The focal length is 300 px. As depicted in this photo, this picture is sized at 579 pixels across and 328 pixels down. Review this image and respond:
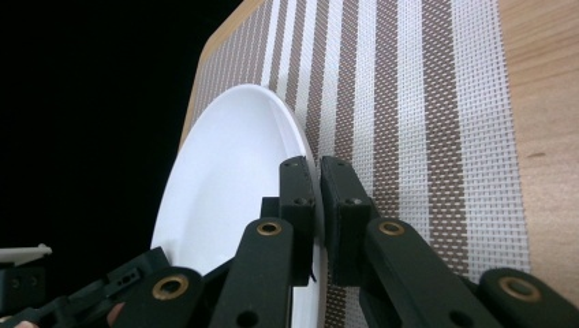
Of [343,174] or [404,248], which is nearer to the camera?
[404,248]

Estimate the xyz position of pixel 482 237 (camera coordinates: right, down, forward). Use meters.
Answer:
(0.056, 0.021, 0.085)

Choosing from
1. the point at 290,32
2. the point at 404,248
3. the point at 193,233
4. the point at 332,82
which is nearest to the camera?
the point at 404,248

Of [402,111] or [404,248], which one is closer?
[404,248]

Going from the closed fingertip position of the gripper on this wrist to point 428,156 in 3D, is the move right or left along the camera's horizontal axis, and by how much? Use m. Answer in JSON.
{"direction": "right", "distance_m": 0.040}

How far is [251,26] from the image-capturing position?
266mm

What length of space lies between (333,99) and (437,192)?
0.073 meters

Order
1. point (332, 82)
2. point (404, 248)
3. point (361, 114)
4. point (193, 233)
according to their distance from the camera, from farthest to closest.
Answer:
point (193, 233) → point (332, 82) → point (361, 114) → point (404, 248)

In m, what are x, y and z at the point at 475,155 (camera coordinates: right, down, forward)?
(0.058, -0.003, 0.092)

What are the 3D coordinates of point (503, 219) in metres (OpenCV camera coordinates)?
(0.060, 0.016, 0.083)

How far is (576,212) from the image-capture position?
0.072 m

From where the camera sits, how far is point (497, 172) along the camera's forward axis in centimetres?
8.6

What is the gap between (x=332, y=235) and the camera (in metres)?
0.077

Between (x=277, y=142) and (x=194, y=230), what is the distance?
0.109 m

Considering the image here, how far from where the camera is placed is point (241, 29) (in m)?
0.288

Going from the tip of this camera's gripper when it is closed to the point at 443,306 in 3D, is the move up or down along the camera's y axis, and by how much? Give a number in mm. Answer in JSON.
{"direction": "down", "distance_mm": 16}

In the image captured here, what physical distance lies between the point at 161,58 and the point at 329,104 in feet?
2.981

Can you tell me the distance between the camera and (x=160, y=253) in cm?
22.4

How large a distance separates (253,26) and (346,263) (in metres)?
0.244

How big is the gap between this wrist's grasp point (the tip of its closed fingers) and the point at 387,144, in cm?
3.5

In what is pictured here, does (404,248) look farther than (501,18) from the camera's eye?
No

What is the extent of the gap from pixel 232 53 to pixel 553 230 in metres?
0.275

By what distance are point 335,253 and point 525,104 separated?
70 mm

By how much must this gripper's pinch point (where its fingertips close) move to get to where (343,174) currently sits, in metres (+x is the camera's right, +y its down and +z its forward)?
(0.007, -0.003, -0.025)

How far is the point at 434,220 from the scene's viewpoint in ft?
0.318

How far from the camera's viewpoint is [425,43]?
117mm

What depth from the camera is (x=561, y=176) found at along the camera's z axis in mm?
75
